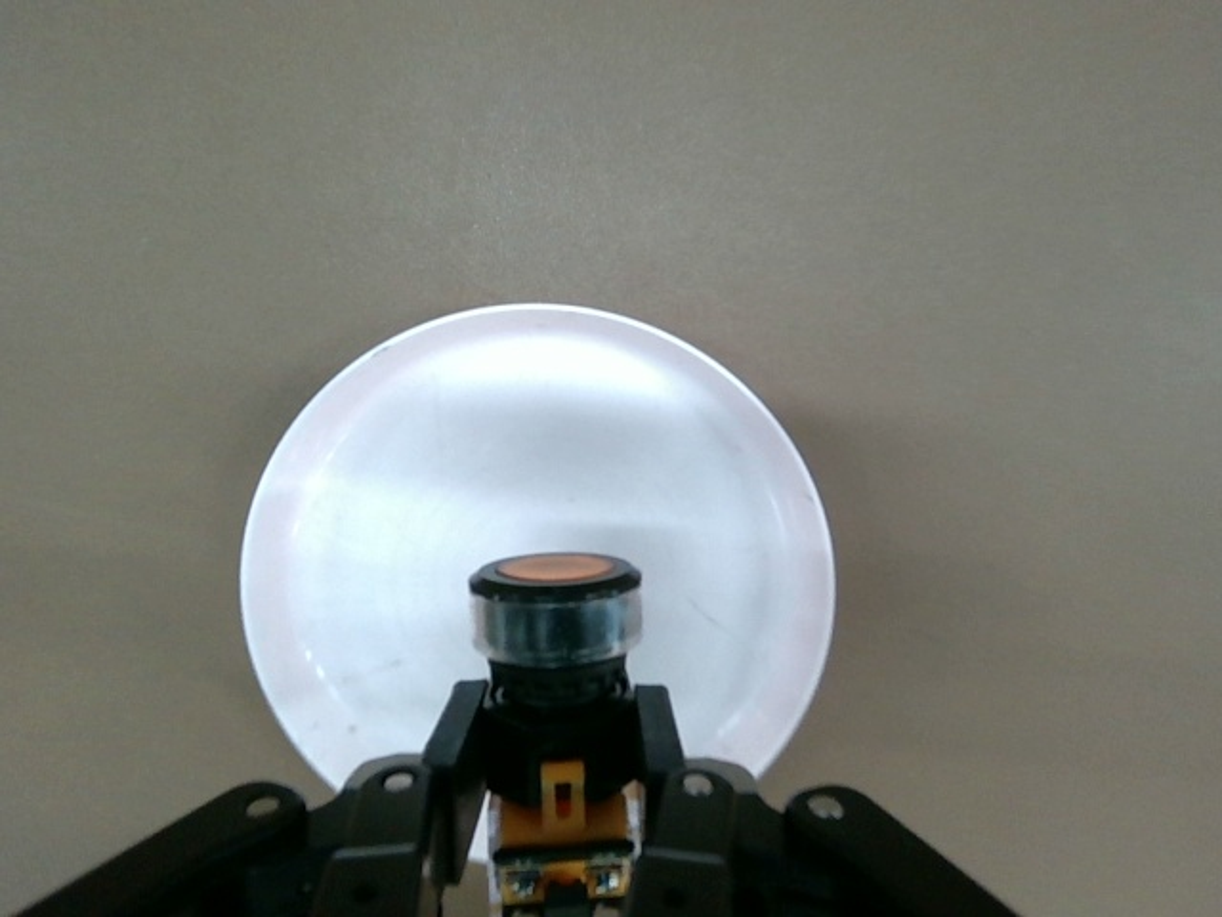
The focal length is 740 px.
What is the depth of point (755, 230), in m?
0.229
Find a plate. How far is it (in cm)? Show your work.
Pixel: (503, 430)
Opposite edges: (243, 551), (827, 532)
Span in pixels = sqrt((827 - 243)**2 + (551 - 532)**2) = 584 px
Actual span ~ 17.8 cm
Depth = focal length * actual span / span in pixels = 740 * 17.8 / 584 = 22.6 cm
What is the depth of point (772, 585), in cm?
24.0
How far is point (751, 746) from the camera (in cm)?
24.4
